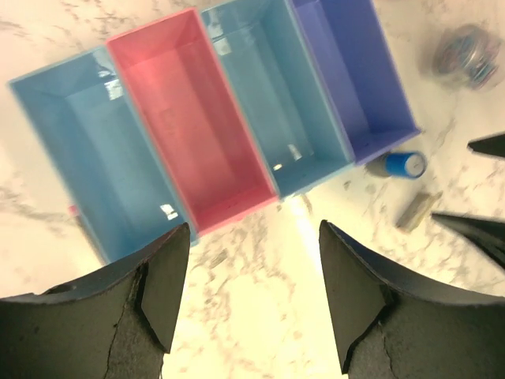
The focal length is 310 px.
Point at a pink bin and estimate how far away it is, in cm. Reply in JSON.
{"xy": [167, 63], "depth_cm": 30.2}
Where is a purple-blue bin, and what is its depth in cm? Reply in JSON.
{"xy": [348, 46], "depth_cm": 32.1}
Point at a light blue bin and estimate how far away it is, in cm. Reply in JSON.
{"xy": [74, 100], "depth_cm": 29.0}
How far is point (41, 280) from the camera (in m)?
0.30
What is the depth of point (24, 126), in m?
0.28
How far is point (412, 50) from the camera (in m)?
0.36
